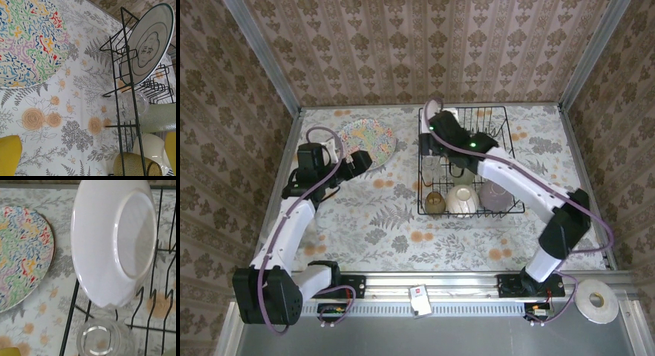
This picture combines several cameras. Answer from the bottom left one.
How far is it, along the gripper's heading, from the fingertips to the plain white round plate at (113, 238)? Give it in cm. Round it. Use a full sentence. Projected onto the approach axis, the distance from the fingertips to the plain white round plate at (113, 238) comes to 14 centimeters.
